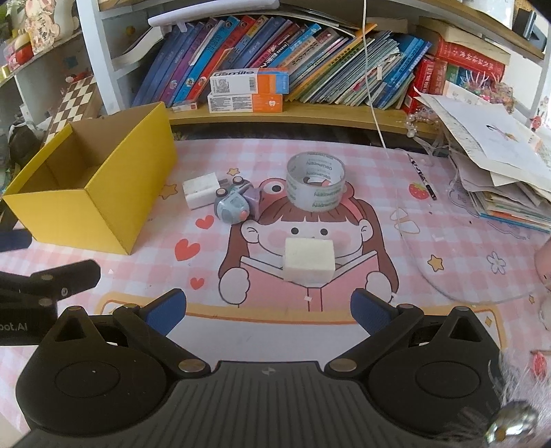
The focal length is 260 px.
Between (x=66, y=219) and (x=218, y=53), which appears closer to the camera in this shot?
(x=66, y=219)

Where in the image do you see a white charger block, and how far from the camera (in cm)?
[200,192], 33.6 cm

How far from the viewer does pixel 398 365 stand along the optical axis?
5.0 cm

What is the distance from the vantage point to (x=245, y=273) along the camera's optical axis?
0.932 feet

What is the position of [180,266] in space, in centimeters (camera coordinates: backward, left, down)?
(-29.2, 10.3, 4.4)

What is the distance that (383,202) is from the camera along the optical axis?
1.147 feet

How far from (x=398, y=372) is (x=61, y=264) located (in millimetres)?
422

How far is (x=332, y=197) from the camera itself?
32.4cm

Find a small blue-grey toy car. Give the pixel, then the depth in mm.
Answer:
(234,203), 305 mm

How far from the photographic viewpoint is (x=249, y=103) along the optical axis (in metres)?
0.446

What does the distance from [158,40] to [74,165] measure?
300 mm

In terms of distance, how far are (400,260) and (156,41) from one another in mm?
547

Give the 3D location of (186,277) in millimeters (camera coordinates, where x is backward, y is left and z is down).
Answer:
(-282, 94, 55)

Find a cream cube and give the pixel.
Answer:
(309, 263)

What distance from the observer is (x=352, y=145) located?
44.7cm

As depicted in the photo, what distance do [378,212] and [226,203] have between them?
0.682 ft

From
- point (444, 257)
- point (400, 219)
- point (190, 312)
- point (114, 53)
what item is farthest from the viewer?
point (114, 53)

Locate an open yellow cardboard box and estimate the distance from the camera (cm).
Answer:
(103, 196), 24.2 cm

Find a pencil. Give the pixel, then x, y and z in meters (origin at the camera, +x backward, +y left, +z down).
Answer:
(421, 176), at (-0.384, -0.269, -0.094)

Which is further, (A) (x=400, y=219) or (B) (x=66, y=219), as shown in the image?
(A) (x=400, y=219)

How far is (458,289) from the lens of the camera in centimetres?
25.0

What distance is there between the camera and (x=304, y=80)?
0.440 m

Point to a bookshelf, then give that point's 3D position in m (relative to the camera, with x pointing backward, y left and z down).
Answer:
[275, 51], at (-0.401, -0.015, -0.337)
